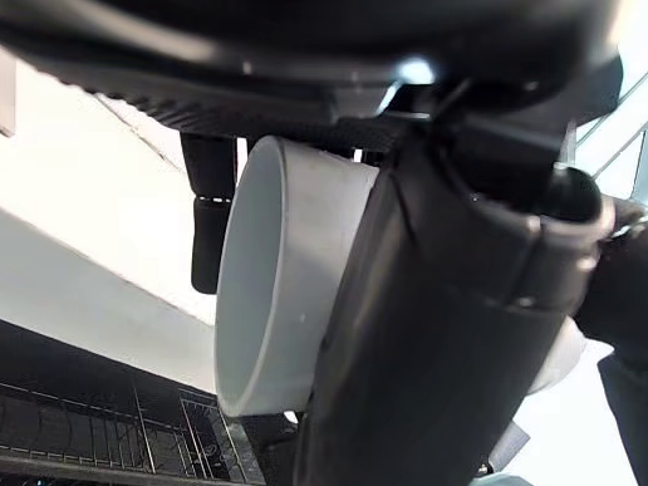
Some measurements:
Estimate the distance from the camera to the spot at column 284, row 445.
The range from the camera to the spot at column 284, row 445 is 11.8 centimeters.
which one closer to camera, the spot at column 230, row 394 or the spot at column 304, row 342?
Looking at the spot at column 230, row 394 and the spot at column 304, row 342, what sits nearer the lens is the spot at column 304, row 342.
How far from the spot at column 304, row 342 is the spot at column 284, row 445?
The distance from the spot at column 284, row 445 to the spot at column 304, row 342 is 5.8 centimeters.
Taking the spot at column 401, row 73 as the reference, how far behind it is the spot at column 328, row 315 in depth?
Relative to the camera, the spot at column 328, row 315 is deeper than the spot at column 401, row 73 by 2.8 centimeters.
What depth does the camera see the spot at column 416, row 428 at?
The distance between the lens and the spot at column 416, row 428 is 6.4 centimeters.
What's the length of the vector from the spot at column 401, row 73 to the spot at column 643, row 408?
The spot at column 401, row 73 and the spot at column 643, row 408 are 9.4 centimeters apart.
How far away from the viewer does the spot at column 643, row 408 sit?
The range from the camera to the spot at column 643, row 408 is 8.4 centimeters.
